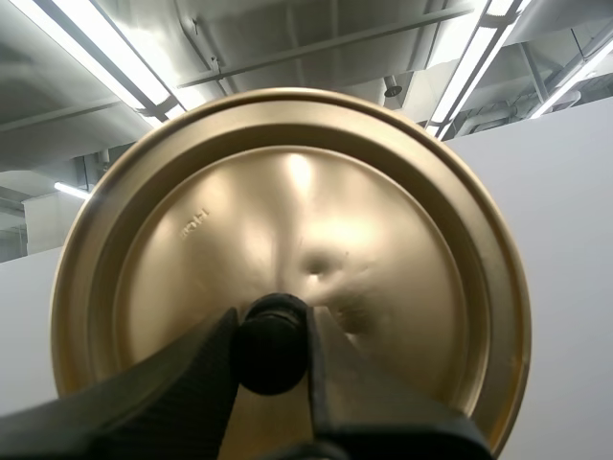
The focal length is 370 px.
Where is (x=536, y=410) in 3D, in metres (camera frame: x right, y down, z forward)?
(0.206, 0.167, 0.339)

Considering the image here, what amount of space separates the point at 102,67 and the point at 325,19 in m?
1.06

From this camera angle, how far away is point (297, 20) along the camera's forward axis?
1815 millimetres

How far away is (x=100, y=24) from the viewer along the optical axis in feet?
4.72

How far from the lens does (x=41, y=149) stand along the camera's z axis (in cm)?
248.6

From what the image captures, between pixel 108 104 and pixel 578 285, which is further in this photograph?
pixel 108 104

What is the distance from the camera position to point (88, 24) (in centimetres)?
142.3

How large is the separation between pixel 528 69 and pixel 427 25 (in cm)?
200.8

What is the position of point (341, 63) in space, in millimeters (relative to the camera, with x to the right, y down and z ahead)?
(162, -952, 2136)

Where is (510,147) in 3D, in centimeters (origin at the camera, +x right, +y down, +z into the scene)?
(20.2, -8.4, 37.8)

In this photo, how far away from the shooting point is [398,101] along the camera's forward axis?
2972 millimetres

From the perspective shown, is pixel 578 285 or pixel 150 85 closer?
pixel 578 285

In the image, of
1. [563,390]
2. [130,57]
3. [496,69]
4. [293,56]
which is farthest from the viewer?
[496,69]

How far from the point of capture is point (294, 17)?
180.2cm

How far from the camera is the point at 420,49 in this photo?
2133 millimetres

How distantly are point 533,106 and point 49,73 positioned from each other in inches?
164.36

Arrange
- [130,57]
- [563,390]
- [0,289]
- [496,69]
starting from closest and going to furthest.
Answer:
[563,390] < [0,289] < [130,57] < [496,69]

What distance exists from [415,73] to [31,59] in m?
2.31

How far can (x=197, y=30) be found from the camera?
178.4 cm

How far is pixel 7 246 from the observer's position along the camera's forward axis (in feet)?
12.42

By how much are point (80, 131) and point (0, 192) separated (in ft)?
6.17

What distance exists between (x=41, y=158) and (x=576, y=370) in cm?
316.3

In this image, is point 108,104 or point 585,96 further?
point 585,96
